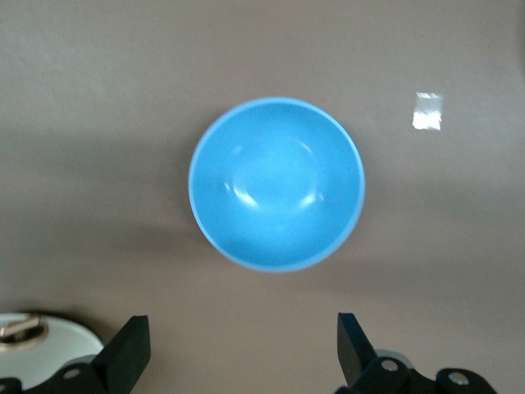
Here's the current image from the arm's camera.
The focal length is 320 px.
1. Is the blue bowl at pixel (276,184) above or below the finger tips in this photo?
above
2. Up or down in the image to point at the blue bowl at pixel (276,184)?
up
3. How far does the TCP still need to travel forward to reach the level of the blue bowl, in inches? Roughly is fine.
5
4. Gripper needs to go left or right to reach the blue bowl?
right
